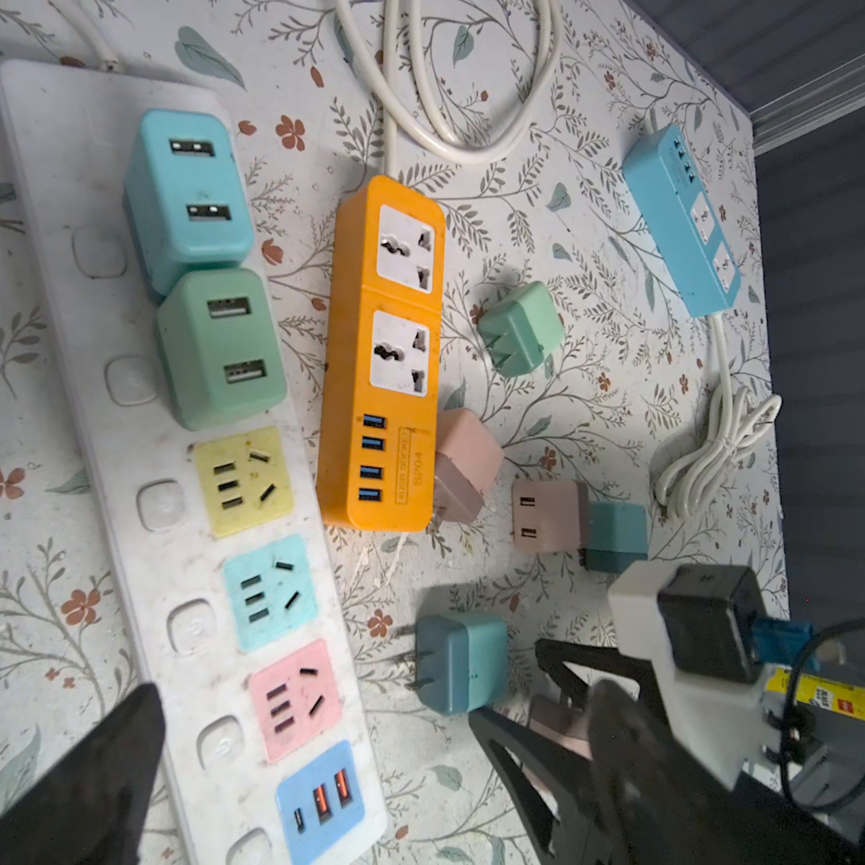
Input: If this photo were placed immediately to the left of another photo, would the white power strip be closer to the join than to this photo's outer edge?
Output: no
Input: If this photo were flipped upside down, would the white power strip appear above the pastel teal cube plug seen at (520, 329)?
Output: no
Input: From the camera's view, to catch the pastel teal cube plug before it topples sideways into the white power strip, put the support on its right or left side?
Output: left
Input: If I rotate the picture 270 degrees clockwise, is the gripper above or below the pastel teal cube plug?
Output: below
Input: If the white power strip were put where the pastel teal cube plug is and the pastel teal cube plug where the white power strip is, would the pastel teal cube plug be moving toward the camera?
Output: yes
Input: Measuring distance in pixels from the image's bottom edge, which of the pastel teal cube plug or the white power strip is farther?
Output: the white power strip
